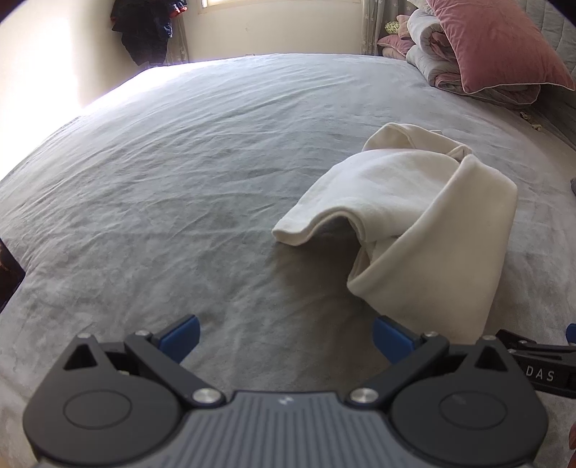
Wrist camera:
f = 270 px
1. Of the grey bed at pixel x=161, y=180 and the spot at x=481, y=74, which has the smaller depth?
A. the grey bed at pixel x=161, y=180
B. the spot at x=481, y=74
A.
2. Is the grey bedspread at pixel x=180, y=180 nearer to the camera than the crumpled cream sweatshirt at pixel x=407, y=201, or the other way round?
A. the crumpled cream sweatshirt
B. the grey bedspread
A.
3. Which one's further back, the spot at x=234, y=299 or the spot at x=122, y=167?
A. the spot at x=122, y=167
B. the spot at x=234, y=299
A.
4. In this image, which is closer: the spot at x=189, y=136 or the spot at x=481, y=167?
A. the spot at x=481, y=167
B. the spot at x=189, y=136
A.
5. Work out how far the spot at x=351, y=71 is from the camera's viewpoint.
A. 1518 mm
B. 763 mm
B.
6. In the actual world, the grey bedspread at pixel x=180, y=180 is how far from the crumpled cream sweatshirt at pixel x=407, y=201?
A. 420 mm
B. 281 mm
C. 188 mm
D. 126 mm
B.
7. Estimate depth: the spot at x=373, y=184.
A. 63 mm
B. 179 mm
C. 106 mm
B.
